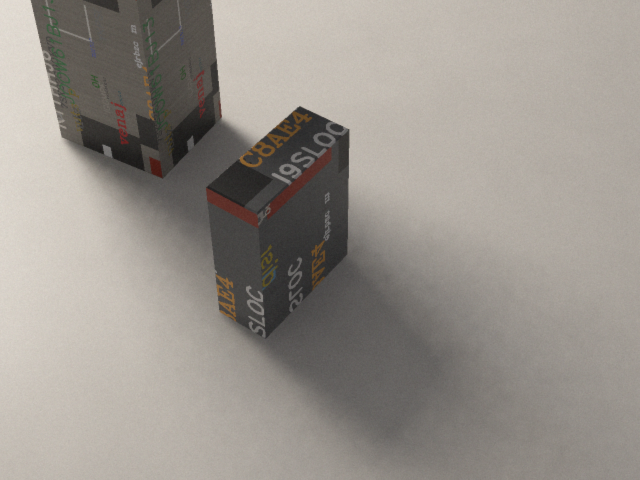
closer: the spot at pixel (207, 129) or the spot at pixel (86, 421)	the spot at pixel (86, 421)
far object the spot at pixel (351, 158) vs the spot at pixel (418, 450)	the spot at pixel (351, 158)
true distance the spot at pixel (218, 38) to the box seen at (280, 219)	251 mm
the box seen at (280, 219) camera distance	524 mm
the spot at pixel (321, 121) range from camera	546 mm
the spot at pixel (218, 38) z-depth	739 mm
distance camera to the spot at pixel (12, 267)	603 mm
